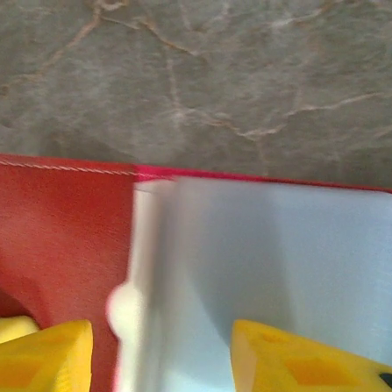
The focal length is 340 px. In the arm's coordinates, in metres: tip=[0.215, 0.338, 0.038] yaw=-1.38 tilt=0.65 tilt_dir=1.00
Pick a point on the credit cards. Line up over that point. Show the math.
Credit cards: at (289, 263)
Where the gripper would land: (178, 325)
Gap right in the picture ≈ 0.030 m
Gap up in the picture ≈ 0.021 m
Picture right, in the arm's axes = (cos(yaw), sin(yaw)) = (cos(-1.38), sin(-1.38)) = (0.190, -0.982)
Picture up, in the arm's axes = (-sin(yaw), cos(yaw)) = (0.982, 0.190)
Move = gap right * picture right + gap up * picture up = 0.030 * (0.190, -0.982) + 0.021 * (0.982, 0.190) = (0.026, -0.025) m
Goal = tip + move = (0.215, 0.338) + (0.026, -0.025) = (0.241, 0.313) m
Distance to move = sqrt(0.026^2 + (-0.025)^2) = 0.036 m
Already lined up (within 0.02 m)? 0.036 >= 0.02, so no
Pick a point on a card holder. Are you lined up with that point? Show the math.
Card holder: at (44, 237)
Where the gripper would land: (178, 325)
Gap right in the picture ≈ -0.050 m
Gap up in the picture ≈ 0.024 m
Picture right, in the arm's axes = (cos(yaw), sin(yaw)) = (cos(-1.38), sin(-1.38)) = (0.190, -0.982)
Picture up, in the arm's axes = (-sin(yaw), cos(yaw)) = (0.982, 0.190)
Move = gap right * picture right + gap up * picture up = -0.050 * (0.190, -0.982) + 0.024 * (0.982, 0.190) = (0.014, 0.054) m
Goal = tip + move = (0.215, 0.338) + (0.014, 0.054) = (0.229, 0.392) m
Distance to move = sqrt(0.014^2 + 0.054^2) = 0.056 m
Lined up (within 0.02 m)? 0.056 >= 0.02, so no
